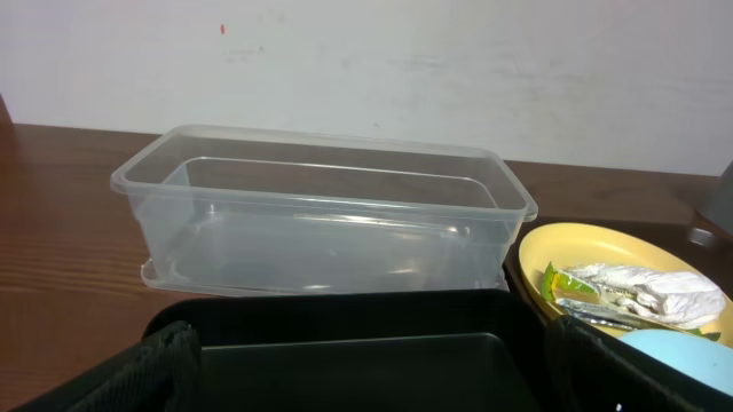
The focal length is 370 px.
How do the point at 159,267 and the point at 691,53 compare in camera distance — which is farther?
the point at 691,53

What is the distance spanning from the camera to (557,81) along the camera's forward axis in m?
0.548

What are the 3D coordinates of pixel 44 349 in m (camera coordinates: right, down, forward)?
(-0.232, 0.102, 0.263)

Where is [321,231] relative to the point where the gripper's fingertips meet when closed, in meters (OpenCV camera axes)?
(-0.036, -0.015, 0.190)

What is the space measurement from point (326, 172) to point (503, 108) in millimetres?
326

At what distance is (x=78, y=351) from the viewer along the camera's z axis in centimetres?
26.3

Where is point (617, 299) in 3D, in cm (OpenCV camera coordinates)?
(22.1, 8.2, 32.7)

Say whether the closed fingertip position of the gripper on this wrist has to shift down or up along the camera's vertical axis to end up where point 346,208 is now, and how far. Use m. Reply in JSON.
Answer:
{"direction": "up", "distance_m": 0.032}

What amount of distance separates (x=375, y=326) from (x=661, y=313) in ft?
0.805

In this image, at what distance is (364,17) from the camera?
1.651ft

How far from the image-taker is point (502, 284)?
343 mm

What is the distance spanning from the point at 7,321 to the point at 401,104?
1.623 ft

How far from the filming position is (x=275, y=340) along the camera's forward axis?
0.914 ft

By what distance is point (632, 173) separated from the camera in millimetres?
618

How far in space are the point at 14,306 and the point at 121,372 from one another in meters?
0.333

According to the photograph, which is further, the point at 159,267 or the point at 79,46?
the point at 79,46

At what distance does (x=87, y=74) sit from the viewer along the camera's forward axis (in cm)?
54.8

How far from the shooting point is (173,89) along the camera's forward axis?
557mm

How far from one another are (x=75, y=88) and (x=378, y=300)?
0.586 metres

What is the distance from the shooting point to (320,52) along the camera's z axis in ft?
1.726

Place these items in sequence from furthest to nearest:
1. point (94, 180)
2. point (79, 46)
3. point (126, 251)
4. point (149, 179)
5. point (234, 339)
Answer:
1. point (79, 46)
2. point (94, 180)
3. point (126, 251)
4. point (149, 179)
5. point (234, 339)

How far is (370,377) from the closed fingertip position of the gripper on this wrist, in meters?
0.188

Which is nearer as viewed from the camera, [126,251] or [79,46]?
[126,251]

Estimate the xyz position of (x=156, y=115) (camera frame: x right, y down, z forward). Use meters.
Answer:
(-0.333, -0.144, 0.578)

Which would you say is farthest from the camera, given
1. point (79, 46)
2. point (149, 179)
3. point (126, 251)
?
point (79, 46)

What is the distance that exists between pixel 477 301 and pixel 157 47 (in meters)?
0.545

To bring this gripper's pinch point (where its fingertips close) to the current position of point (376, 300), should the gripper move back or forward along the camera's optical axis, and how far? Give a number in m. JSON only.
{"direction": "forward", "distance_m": 0.186}
